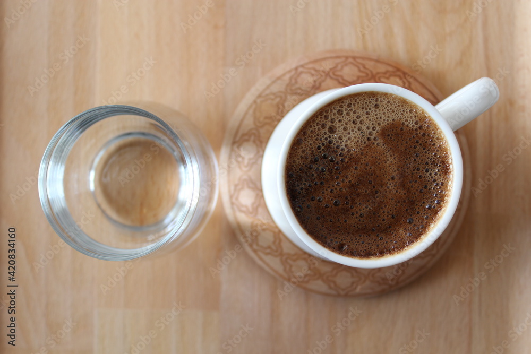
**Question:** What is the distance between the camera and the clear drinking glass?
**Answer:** 0.242 meters

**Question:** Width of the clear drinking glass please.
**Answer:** 0.065 meters

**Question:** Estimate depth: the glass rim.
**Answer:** 0.235 meters

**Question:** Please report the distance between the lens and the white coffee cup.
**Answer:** 0.207 meters

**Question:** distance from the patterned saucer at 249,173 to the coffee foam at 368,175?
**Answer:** 0.052 meters

